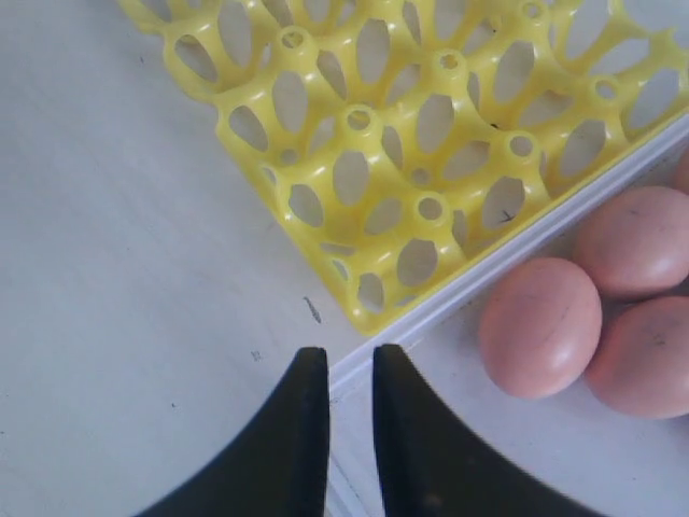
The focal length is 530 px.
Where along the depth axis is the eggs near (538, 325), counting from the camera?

It's roughly 20.4 cm from the lens.

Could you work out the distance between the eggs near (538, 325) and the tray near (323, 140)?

12.7 cm

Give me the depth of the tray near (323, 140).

Looks like 25.6 cm.

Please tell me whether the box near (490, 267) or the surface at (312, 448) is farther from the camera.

The box near (490, 267) is more distant.

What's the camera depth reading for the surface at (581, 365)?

I'd say 20.8 cm.

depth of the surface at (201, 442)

Roughly 23.2 cm from the viewpoint.

